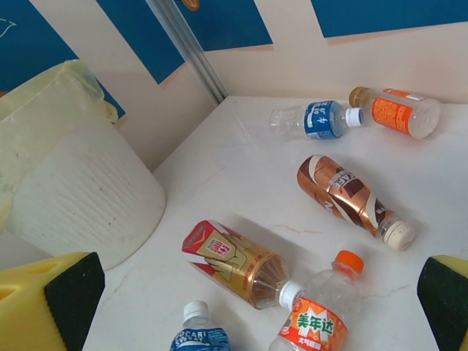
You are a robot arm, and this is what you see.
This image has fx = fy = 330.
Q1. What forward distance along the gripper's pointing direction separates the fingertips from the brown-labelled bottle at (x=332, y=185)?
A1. ~28.2 cm

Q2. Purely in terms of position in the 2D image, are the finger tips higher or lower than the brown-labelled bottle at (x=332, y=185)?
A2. Lower

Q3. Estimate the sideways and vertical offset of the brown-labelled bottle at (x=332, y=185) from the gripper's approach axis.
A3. Right: 9.3 cm and down: 15.0 cm

